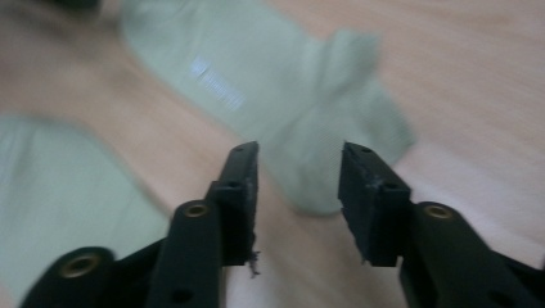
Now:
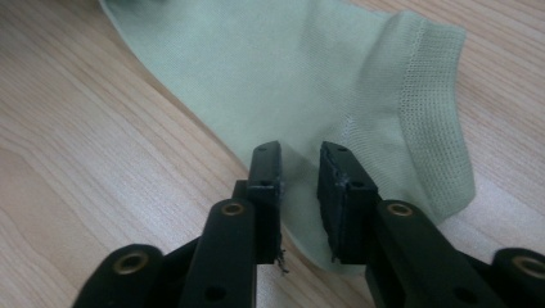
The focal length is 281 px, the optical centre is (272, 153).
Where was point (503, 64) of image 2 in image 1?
[443, 66]
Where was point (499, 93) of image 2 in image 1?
[443, 86]
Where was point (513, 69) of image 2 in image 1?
[451, 69]
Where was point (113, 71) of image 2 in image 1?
[137, 89]
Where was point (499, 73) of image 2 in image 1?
[441, 72]
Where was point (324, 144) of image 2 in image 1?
moved
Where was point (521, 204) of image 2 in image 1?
[469, 168]
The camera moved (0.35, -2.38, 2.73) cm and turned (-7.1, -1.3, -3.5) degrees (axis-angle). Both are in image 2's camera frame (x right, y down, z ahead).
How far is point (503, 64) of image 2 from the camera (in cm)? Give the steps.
Match in image 1: (443, 66)
Lens distortion: small
Without the rotation = (443, 66) rotated by (7.1, 1.3, 3.5) degrees = (466, 36)
Shift in x = 466 - 503 = -37 px
Pixels from centre = 466 - 272 = 194 px
Depth = (focal length × move right - pixels from centre × move ahead) / shift = (281 × 0.35 - 194 × 2.73) / (-37) = (98.35 - 529.62) / (-37) = -431.27 / (-37) = 11.7 cm
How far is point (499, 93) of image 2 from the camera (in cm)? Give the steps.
Match in image 1: (443, 86)
Lens distortion: small
Without the rotation = (443, 86) rotated by (7.1, 1.3, 3.5) degrees = (463, 58)
Shift in x = 463 - 499 = -36 px
Pixels from centre = 463 - 272 = 191 px
Depth = (focal length × move right - pixels from centre × move ahead) / shift = (281 × 0.35 - 191 × 2.73) / (-36) = (98.35 - 521.43) / (-36) = -423.08 / (-36) = 11.8 cm
